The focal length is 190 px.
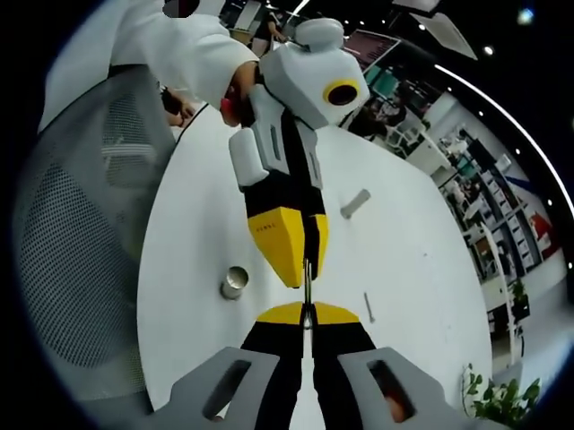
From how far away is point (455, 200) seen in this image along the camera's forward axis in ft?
10.071

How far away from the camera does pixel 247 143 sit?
96mm

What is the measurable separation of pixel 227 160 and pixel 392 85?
77.01 inches

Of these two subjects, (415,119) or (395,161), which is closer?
(395,161)

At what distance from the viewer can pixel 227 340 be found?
6.36 inches

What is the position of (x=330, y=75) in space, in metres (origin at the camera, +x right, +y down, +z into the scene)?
(0.020, -0.093, 0.096)

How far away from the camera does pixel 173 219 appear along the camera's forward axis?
20.6 cm

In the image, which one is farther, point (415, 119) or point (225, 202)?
point (415, 119)

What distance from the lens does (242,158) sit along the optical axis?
9.8cm

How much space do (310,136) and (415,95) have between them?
620.8 cm

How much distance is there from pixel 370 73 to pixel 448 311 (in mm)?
2126

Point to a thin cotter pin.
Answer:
(308,287)

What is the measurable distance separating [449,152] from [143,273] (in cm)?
477.7

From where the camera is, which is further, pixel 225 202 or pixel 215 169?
pixel 215 169

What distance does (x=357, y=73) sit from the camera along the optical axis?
0.321 ft

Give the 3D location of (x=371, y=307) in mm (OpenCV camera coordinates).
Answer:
(116, 142, 264)

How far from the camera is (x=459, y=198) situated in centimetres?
297.1

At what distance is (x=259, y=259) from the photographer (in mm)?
234
